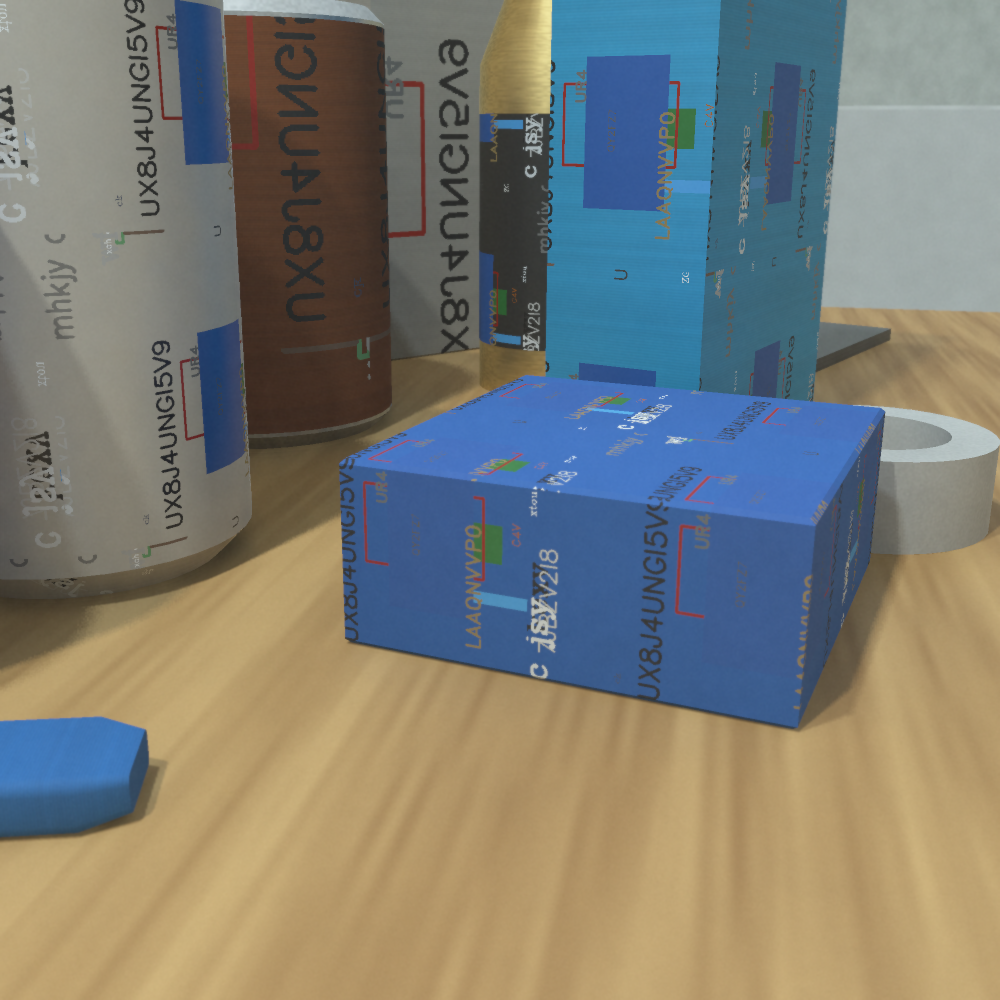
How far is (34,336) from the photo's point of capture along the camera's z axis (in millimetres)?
195

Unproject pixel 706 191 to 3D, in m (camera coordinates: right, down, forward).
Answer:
(0.043, -0.065, 0.252)

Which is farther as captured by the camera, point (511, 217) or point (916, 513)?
point (511, 217)

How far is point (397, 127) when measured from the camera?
411 mm

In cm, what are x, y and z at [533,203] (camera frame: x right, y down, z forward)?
(1.0, -8.8, 35.7)

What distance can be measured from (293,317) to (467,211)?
6.02 inches

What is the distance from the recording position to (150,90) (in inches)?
7.64

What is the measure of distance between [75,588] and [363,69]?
15.8 centimetres

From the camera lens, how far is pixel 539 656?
182 millimetres

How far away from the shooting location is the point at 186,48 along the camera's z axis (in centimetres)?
19.9

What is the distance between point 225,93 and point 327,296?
0.308 ft

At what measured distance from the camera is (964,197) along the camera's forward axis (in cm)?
158.3

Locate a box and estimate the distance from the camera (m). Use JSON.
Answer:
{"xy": [618, 540], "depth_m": 0.171}

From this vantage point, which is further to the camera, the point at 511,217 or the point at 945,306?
the point at 945,306

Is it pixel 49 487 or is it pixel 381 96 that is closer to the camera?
pixel 49 487

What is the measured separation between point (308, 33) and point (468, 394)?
127 millimetres

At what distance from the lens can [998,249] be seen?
5.182ft

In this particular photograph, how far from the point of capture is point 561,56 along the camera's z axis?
261 mm
